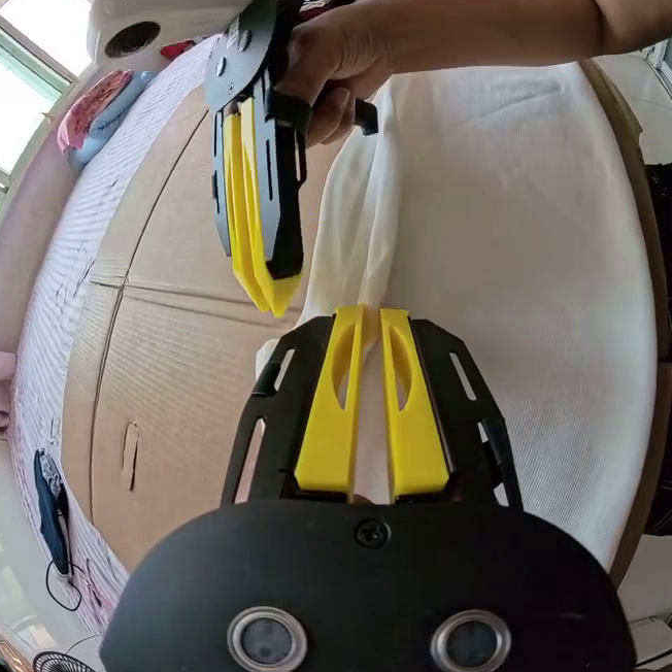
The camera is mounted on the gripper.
Camera distance of point (131,153)? Answer in a sentence.
Answer: I'd say 1.043 m.
Camera distance of point (492,302)? Answer in a sentence.
Answer: It's roughly 0.254 m from the lens.
which one closer to camera, point (256,322) or point (141,186)? Answer in a sentence.
Answer: Point (256,322) is nearer the lens.
Please report the distance between the lens and point (333,254). Answer in a sentence.
Answer: The depth is 0.330 m.
